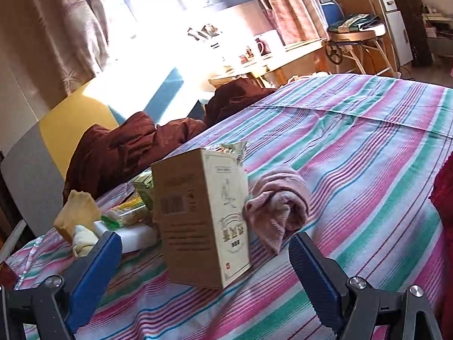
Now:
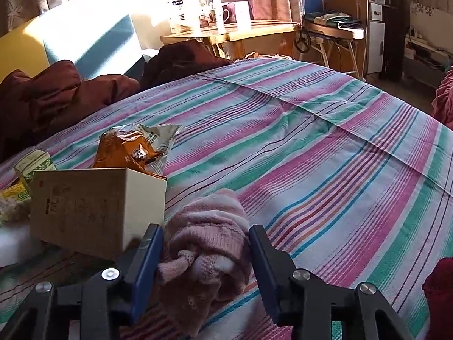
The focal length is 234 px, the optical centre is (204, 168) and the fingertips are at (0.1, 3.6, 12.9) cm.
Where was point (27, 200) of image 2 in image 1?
[141, 207]
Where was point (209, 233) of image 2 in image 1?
[278, 182]
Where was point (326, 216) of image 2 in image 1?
[354, 173]
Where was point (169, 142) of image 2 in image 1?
[242, 152]
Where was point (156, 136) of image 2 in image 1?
[233, 150]
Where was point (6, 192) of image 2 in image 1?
[121, 206]
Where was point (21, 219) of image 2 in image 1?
[137, 223]
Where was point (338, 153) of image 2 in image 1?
[360, 135]
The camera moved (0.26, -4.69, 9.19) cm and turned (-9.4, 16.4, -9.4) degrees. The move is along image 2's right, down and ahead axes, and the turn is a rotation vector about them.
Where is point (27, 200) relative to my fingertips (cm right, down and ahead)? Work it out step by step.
Same point in image 1: (141, 207)
Lens distortion: too large to triangulate
Estimated depth ≈ 17.7 cm
Right of the camera ≈ -17.2 cm
Down from the camera ≈ 3.1 cm
From the fingertips = (right, down, depth) − fingertips = (-17.2, 3.1, 17.7) − (0.1, 3.6, 12.9) = (-17.3, -0.5, 4.8) cm
Would the fingertips close on that exact spot? no
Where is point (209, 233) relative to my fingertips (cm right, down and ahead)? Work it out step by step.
Same point in image 1: (278, 182)
Lens distortion: small
With the camera's turn undone = (278, 182) rotated by (9.4, -16.4, 9.4) degrees = (209, 150)
Shift in y = 150 − 233 = -83 px
Pixels from centre = 150 − 168 = -18 px
Depth = (focal length × move down − pixels from centre × move ahead) / shift = (234 × (-4.69) − (-18) × 9.19) / (-83) = (-1097.46 − (-165.42)) / (-83) = -932.04 / (-83) = 11.2 cm
Right of the camera ≈ 0.2 cm
Down from the camera ≈ 3.3 cm
From the fingertips = (right, down, depth) − fingertips = (0.2, 3.3, 11.2) − (0.1, 3.6, 12.9) = (0.1, -0.3, -1.7) cm
Would the fingertips close on that exact spot? yes
